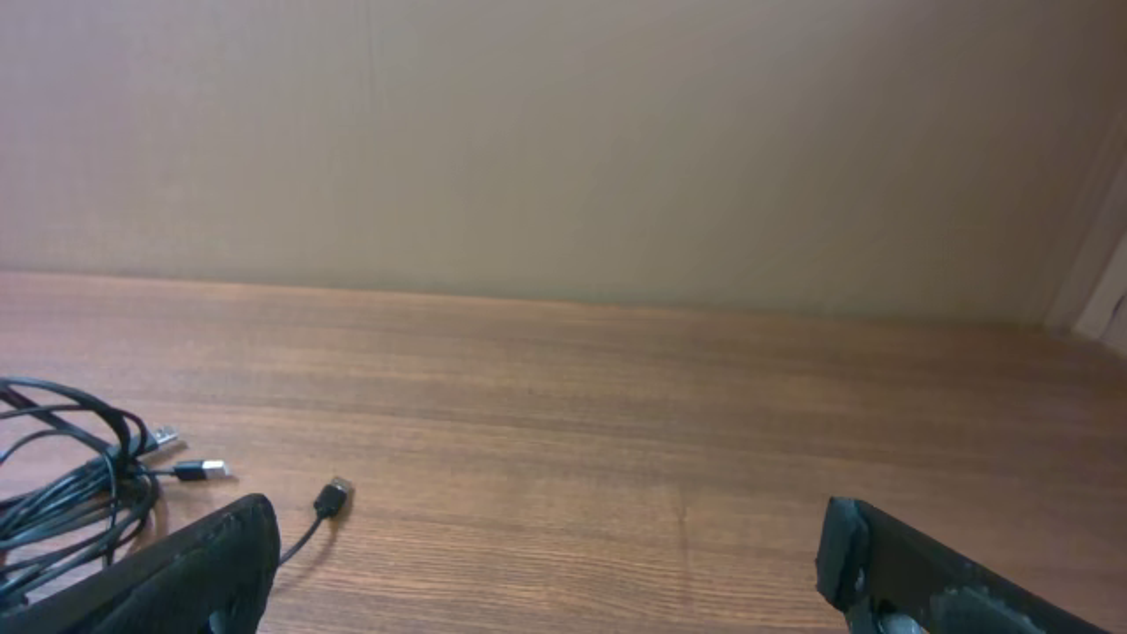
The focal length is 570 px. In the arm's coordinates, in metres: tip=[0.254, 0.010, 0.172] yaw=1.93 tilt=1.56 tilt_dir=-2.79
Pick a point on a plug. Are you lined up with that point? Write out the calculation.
Plug: at (335, 495)
Spot straight below the gripper: below the image
Error right in the image ≈ -0.128 m
Error up in the image ≈ 0.193 m
Image right, in the arm's axes = (cos(yaw), sin(yaw)) = (cos(1.93), sin(1.93)) = (-0.352, 0.936)
Image up, in the arm's axes = (-sin(yaw), cos(yaw)) = (-0.936, -0.352)
Move = error right · image right + error up · image up = -0.128 · (-0.352, 0.936) + 0.193 · (-0.936, -0.352) = (-0.136, -0.188) m
Target = tip + move = (0.254, 0.010) + (-0.136, -0.188) = (0.118, -0.178) m
Distance to move = √((-0.136)² + (-0.188)²) = 0.232 m
Lined up (within 0.02 m)? 0.232 ≥ 0.02, so no
